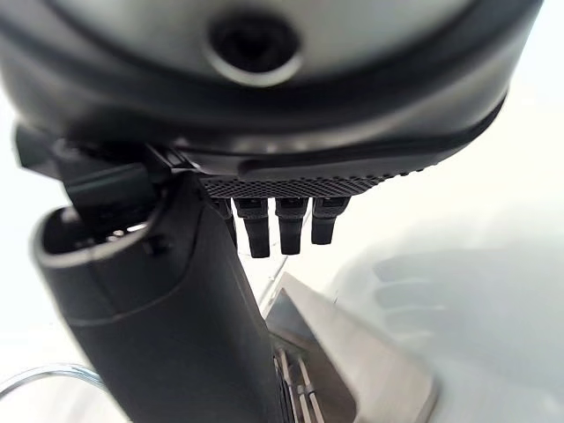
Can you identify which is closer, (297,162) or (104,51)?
(104,51)

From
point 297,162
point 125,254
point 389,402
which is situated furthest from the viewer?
point 389,402

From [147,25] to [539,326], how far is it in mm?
127

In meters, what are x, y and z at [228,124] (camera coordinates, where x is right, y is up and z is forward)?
(-0.009, 0.017, 0.047)

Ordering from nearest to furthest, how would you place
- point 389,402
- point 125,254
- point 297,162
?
point 125,254
point 297,162
point 389,402

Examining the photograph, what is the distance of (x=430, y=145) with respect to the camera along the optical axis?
2.39 inches

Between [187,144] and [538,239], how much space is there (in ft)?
0.377

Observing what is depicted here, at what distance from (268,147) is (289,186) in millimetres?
37

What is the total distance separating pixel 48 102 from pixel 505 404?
0.465 feet

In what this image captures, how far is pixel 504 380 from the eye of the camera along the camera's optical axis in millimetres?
87

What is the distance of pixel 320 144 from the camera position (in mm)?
57

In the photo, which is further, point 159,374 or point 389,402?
point 389,402

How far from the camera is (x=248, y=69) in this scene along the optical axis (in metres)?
0.043

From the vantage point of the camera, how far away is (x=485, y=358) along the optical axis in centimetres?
9.5

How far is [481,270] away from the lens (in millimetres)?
106

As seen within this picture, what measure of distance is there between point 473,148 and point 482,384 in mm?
103

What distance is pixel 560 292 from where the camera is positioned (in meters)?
0.083

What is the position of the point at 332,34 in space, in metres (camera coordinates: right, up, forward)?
(0.009, 0.031, 0.045)

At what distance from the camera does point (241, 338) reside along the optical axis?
0.057m

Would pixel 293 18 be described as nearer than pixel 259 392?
Yes

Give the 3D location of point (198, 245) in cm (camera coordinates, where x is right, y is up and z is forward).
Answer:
(-1.5, -0.4, 4.7)

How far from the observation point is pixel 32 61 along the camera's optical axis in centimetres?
3.7

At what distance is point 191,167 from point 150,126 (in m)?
0.013
